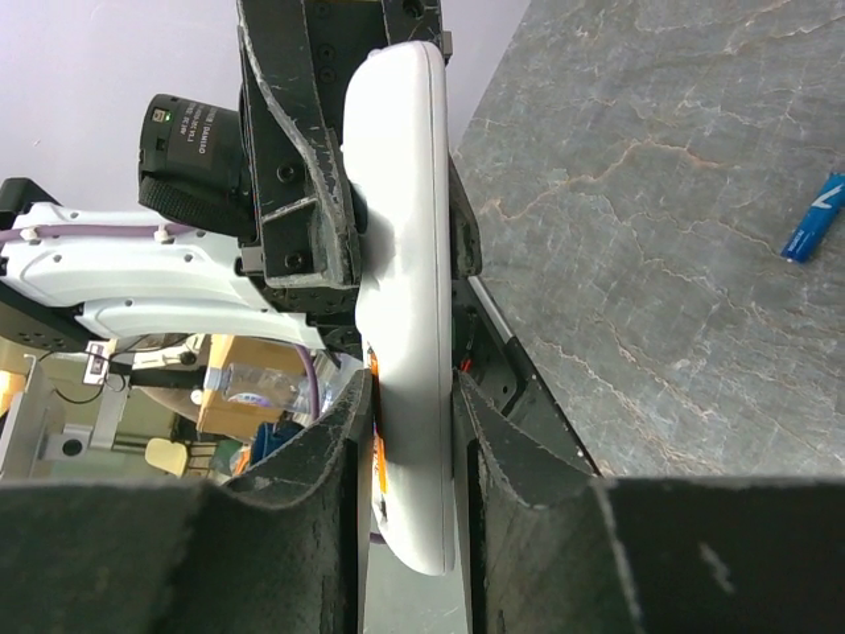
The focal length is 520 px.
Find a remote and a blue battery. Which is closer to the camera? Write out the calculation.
Remote: pixel (403, 198), depth ≈ 11.3 cm
Blue battery: pixel (811, 218), depth ≈ 24.0 cm
Depths: 11.3 < 24.0
Answer: remote
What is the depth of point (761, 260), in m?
0.265
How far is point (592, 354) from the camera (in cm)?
35.3
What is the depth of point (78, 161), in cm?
60.2
